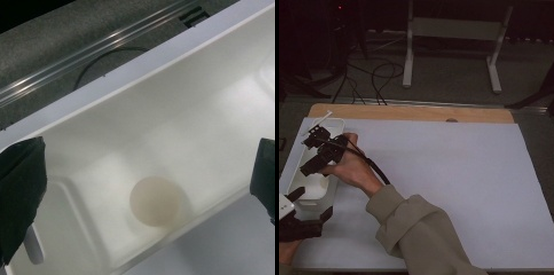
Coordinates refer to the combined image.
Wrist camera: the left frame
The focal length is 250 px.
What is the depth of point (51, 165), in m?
0.20
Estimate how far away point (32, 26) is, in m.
1.26
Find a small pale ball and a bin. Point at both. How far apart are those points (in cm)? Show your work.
Small pale ball: at (154, 200), depth ≈ 22.8 cm
Bin: at (226, 115), depth ≈ 24.8 cm
Difference in the image plane ≈ 11.0 cm
Depth difference = 24.8 - 22.8 = 2.0 cm
Straight-line distance = √(difference in the image plane² + depth difference²) = √(11.0² + 2.0²) = 11.2 cm
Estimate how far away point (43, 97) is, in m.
1.15
